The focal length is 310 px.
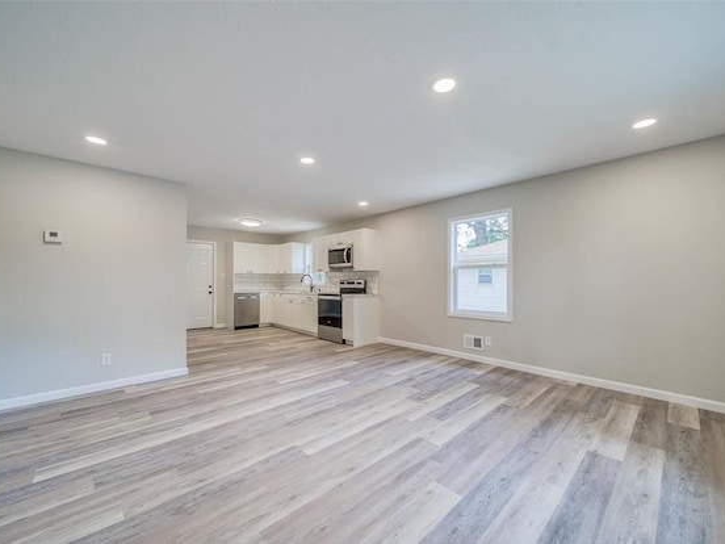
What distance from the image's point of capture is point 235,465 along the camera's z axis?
6.79 ft

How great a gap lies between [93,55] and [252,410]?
2.81m

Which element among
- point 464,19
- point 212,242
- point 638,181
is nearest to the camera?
point 464,19

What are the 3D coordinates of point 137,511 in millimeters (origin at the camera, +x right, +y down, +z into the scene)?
(-1197, 1274, 1661)

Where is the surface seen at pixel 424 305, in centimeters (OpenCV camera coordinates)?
(106, 56, 525)

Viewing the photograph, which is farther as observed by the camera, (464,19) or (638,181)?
(638,181)

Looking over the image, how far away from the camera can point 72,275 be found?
3337 mm

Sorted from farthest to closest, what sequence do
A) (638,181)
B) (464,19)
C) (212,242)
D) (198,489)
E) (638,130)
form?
(212,242) → (638,181) → (638,130) → (198,489) → (464,19)

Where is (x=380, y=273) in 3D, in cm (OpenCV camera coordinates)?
(36, 3, 609)

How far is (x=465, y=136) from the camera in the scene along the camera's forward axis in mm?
2787

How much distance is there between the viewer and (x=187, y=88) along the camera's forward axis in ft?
6.85

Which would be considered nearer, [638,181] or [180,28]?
[180,28]

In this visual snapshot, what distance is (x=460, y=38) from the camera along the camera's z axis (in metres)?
1.64

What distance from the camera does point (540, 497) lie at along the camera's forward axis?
1767 millimetres

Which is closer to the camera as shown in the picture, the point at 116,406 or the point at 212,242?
the point at 116,406

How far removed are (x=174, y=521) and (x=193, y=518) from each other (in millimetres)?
93

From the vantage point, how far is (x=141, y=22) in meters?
1.55

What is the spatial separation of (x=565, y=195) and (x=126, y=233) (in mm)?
5219

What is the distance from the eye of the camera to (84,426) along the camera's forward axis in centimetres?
263

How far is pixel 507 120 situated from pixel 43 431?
453 centimetres

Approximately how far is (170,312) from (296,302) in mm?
3489

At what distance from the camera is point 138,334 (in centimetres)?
371

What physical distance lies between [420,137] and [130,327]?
151 inches
